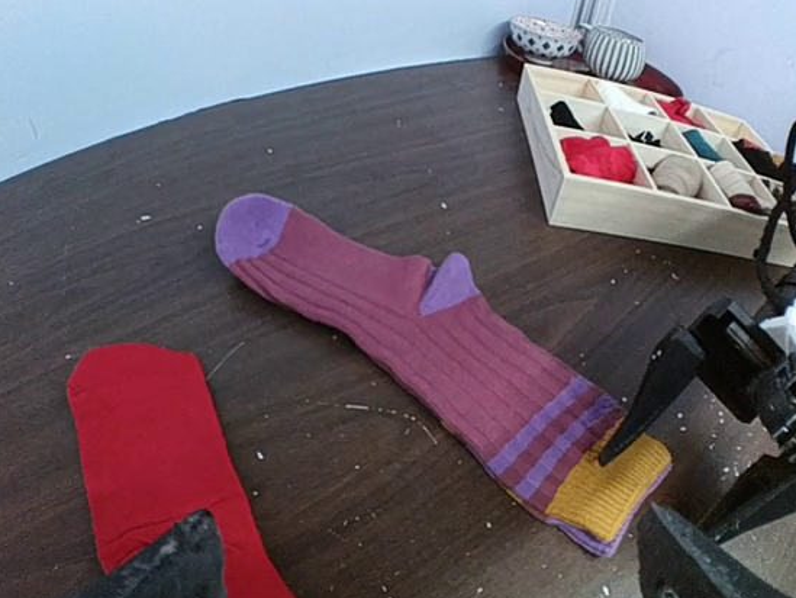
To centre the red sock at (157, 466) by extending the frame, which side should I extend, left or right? left
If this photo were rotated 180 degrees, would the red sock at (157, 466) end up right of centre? yes
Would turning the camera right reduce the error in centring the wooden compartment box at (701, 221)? yes
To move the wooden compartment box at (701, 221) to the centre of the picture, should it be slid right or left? left
